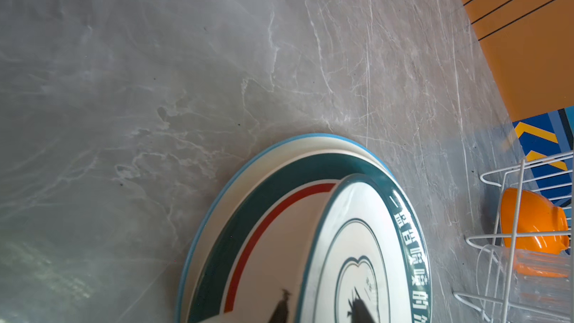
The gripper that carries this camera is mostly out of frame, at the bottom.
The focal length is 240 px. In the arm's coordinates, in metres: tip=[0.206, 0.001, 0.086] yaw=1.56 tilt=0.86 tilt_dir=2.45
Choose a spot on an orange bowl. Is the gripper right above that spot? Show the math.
Orange bowl: pixel (542, 217)
Where the gripper would land: (247, 277)
Gap right in the picture ≈ 0.378 m
Gap up in the picture ≈ 0.037 m
Picture right, in the arm's axes = (cos(yaw), sin(yaw)) = (cos(1.56), sin(1.56)) = (0.011, 1.000)
Picture up, in the arm's axes = (-sin(yaw), cos(yaw)) = (-1.000, 0.011)
Move = gap right × picture right + gap up × picture up = 0.378 × (0.011, 1.000) + 0.037 × (-1.000, 0.011) = (-0.033, 0.378) m
Target = tip + move = (0.206, 0.001) + (-0.033, 0.378) = (0.173, 0.379) m
Distance to move = √((-0.033)² + 0.378²) = 0.379 m
Lined up (within 0.02 m)? 0.379 ≥ 0.02, so no
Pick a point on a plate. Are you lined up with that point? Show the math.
Plate: pixel (366, 260)
Where the gripper would land: (247, 277)
Gap right in the picture ≈ 0.067 m
Gap up in the picture ≈ 0.010 m
Picture right, in the arm's axes = (cos(yaw), sin(yaw)) = (cos(1.56), sin(1.56)) = (0.011, 1.000)
Picture up, in the arm's axes = (-sin(yaw), cos(yaw)) = (-1.000, 0.011)
Move = gap right × picture right + gap up × picture up = 0.067 × (0.011, 1.000) + 0.010 × (-1.000, 0.011) = (-0.009, 0.067) m
Target = tip + move = (0.206, 0.001) + (-0.009, 0.067) = (0.197, 0.068) m
Distance to move = √((-0.009)² + 0.067²) = 0.068 m
Lined up (within 0.02 m)? 0.068 ≥ 0.02, so no
